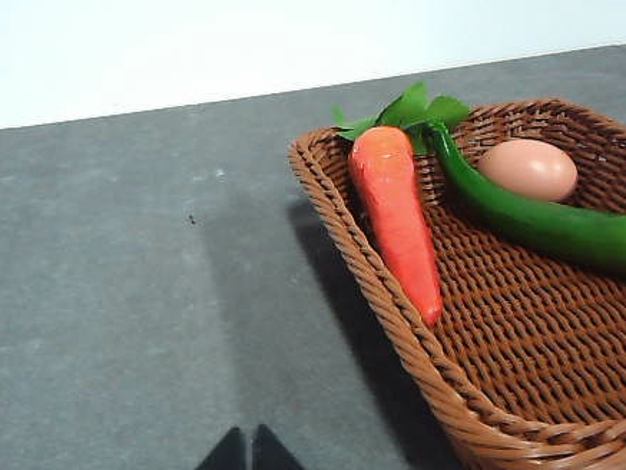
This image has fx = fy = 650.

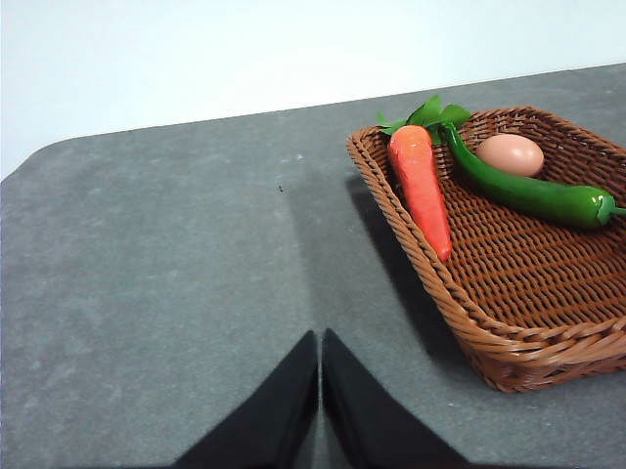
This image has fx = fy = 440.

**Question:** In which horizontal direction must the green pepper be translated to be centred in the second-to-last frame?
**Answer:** Left

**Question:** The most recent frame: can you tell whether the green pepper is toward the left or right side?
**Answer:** Right

